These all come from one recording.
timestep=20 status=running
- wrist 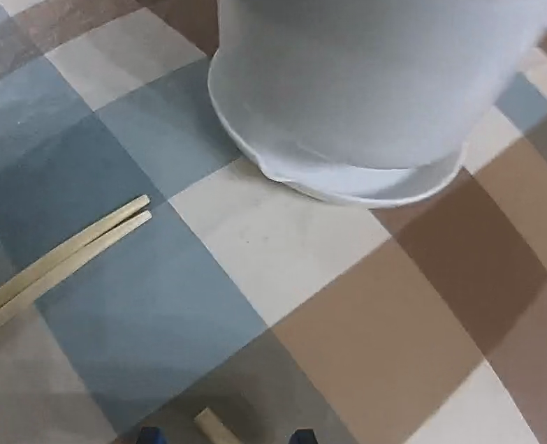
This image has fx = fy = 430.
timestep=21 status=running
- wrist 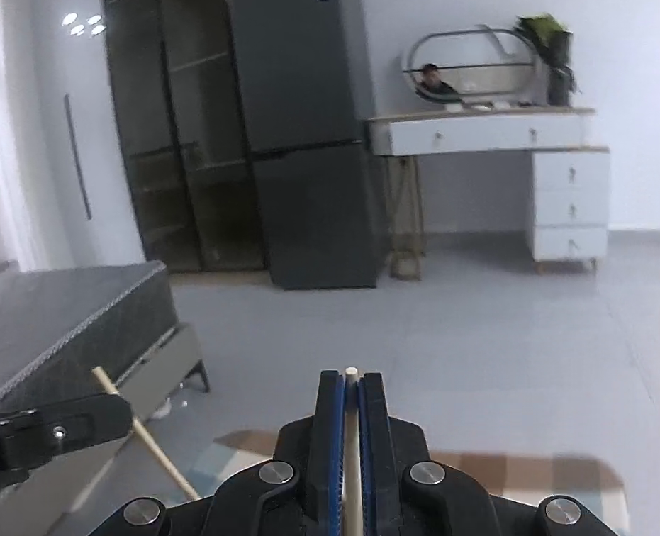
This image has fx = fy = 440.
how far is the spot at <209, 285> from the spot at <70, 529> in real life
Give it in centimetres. Approximately 155.4 centimetres.
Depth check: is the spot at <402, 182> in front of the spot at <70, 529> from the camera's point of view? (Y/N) N.
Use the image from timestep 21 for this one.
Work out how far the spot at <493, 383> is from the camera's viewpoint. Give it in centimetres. 119.6 centimetres, roughly.
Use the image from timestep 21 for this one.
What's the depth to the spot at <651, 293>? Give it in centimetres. 145.9 centimetres.
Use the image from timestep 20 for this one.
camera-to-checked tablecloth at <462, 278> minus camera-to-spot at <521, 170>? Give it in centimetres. Something like -3.8 centimetres.
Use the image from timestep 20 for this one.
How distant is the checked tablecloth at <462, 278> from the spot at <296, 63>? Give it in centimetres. It's about 10.7 centimetres.
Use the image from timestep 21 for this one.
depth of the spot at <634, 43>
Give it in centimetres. 159.7 centimetres.
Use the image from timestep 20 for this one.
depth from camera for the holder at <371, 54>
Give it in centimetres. Looks like 10.1 centimetres.
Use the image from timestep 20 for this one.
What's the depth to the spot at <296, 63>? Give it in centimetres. Somewhere near 11.3 centimetres.
